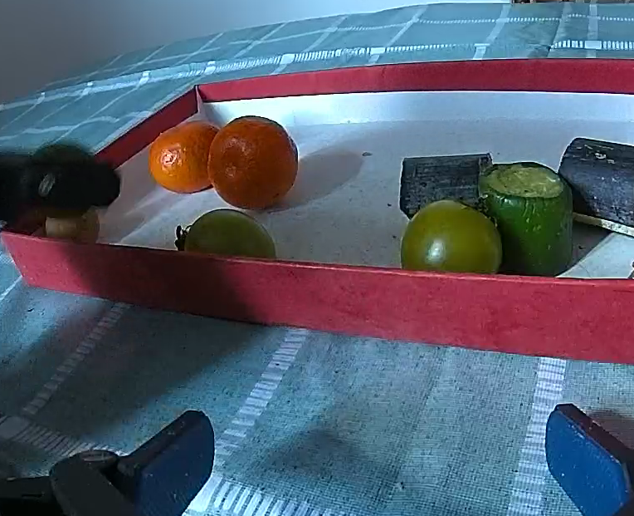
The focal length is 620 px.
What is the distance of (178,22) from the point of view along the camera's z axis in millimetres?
972

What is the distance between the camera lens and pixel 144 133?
37.0 centimetres

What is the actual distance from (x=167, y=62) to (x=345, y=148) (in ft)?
1.422

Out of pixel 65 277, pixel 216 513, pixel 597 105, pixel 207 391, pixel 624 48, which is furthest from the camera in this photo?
pixel 624 48

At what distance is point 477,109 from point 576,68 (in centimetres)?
6.0

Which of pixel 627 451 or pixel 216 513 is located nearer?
pixel 627 451

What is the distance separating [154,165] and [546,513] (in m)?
0.267

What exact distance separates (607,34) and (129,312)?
423 millimetres

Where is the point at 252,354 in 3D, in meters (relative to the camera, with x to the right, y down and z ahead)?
(-0.023, 0.034, 0.216)

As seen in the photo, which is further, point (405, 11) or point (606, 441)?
point (405, 11)

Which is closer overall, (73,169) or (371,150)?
(73,169)

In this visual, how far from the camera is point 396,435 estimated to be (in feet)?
0.556

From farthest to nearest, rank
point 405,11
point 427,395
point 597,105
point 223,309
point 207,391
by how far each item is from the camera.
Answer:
point 405,11
point 597,105
point 223,309
point 207,391
point 427,395

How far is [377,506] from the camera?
151mm

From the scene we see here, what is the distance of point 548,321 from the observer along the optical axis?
0.546 ft

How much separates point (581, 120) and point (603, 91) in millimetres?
20

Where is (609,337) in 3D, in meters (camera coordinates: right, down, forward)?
(0.083, 0.023, 0.161)

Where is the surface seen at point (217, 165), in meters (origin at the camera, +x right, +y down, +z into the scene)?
(-0.046, -0.042, 0.283)

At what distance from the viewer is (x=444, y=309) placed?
0.180 m

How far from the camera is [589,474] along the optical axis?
102 millimetres

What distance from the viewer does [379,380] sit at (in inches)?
7.47

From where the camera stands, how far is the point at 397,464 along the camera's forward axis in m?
0.161

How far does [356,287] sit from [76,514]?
12.6cm
